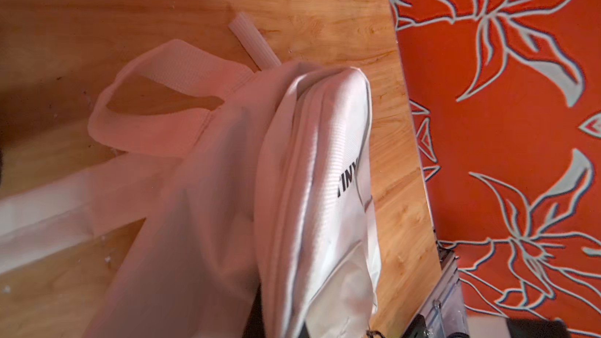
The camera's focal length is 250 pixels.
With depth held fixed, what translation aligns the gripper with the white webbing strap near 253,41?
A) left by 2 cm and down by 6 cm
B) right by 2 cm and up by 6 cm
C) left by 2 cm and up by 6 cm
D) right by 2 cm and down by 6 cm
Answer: C) left by 2 cm and up by 6 cm
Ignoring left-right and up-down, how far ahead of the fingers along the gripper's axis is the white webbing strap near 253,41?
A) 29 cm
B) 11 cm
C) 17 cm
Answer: A) 29 cm
